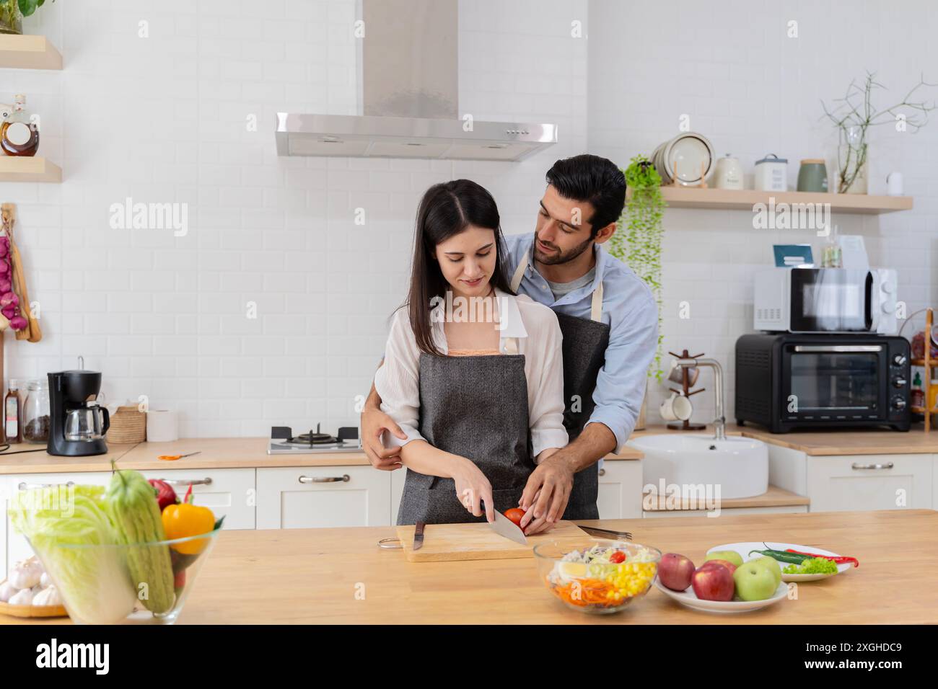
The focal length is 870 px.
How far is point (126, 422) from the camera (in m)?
3.537
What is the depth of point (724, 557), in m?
1.570
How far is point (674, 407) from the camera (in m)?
4.074
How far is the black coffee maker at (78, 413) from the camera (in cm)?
323.4
